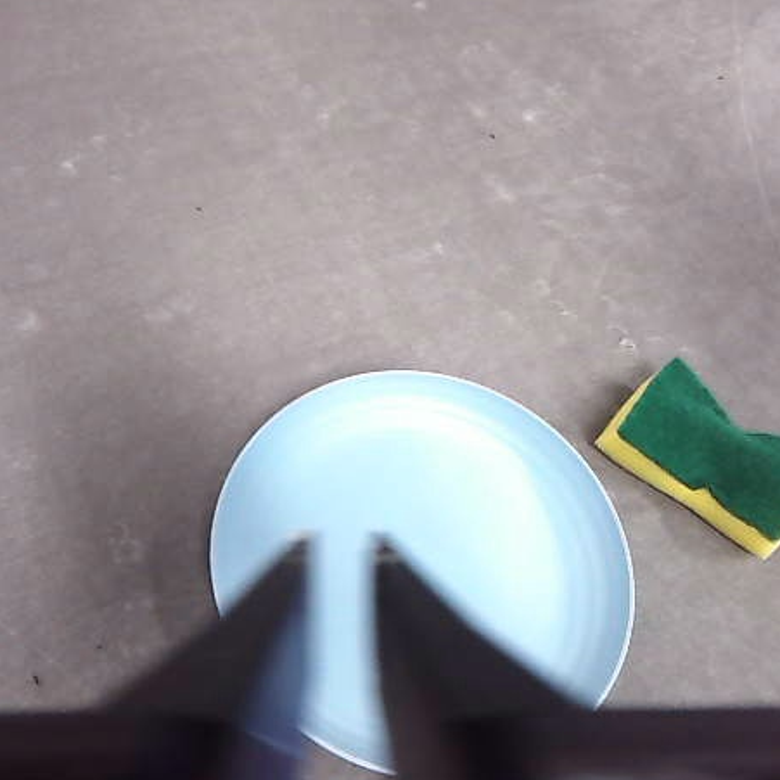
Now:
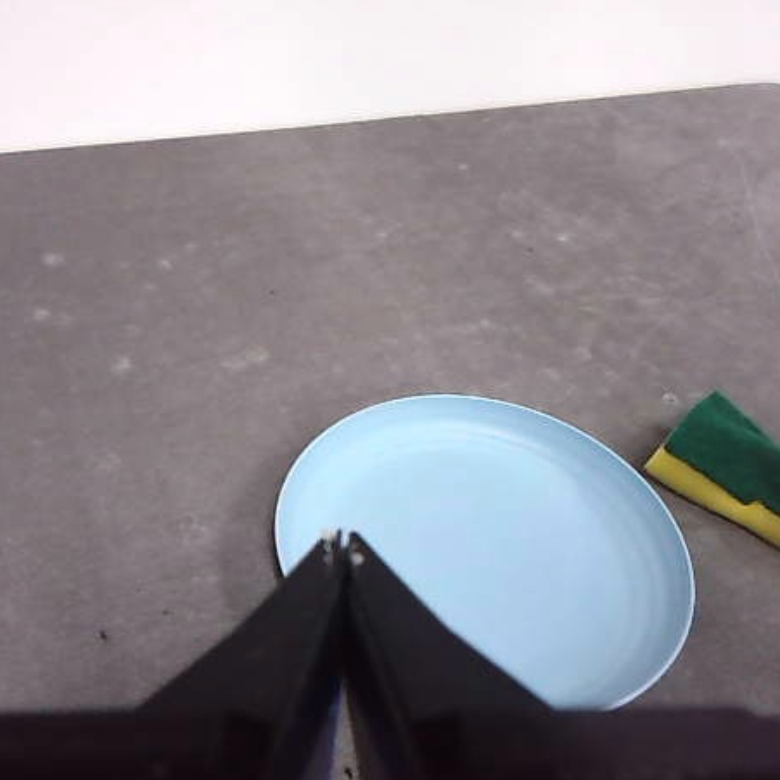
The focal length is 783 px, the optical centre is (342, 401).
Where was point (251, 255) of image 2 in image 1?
[172, 151]
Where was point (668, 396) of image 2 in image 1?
[626, 342]
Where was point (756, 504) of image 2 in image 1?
[703, 491]
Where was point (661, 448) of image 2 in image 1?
[615, 426]
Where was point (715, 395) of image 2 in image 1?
[676, 361]
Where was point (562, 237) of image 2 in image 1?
[529, 116]
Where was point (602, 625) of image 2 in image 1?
[540, 638]
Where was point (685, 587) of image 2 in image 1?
[624, 598]
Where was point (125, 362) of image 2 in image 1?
[32, 318]
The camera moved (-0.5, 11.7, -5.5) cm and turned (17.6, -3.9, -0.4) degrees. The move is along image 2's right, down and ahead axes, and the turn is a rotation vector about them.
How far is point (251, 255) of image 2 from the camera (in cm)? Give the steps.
Match in image 1: (172, 151)
Lens distortion: small
Corrected for the turn = (172, 151) rotated by (-17.6, 3.9, 0.4) degrees = (235, 400)
Shift in y = 400 - 255 = 145 px
Pixels from centre = 400 - 401 = -1 px
Depth = (focal length × move down - pixels from centre × move ahead) / shift = (783 × 11.7 - (-1) × (-5.5)) / 145 = (9161.1 - 5.5) / 145 = 9155.6 / 145 = 63.1 cm
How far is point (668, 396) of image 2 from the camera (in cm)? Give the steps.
Match in image 1: (626, 342)
Lens distortion: small
Corrected for the turn = (626, 342) rotated by (-17.6, 3.9, 0.4) degrees = (696, 590)
Shift in y = 590 - 396 = 194 px
Pixels from centre = 590 - 401 = 189 px
Depth = (focal length × move down - pixels from centre × move ahead) / shift = (783 × 11.7 - 189 × (-5.5)) / 194 = (9161.1 - (-1039.5)) / 194 = 10200.6 / 194 = 52.6 cm
